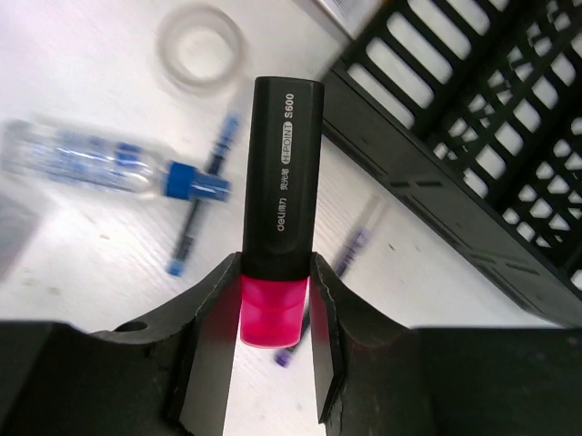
> Estimate how far pixel [109, 216] lies from the pink highlighter at [280, 182] in the physical scene.
15.9 cm
> what is distance of the pink highlighter at [280, 182] to the camera
12.5 cm
> What's the distance from my viewpoint to pixel [179, 195]?
21.5 cm
> From this vantage point, how far off is pixel [362, 164]?
25.3 cm
> Checking: how far is pixel [551, 122] from pixel [414, 251]?
15.0 cm
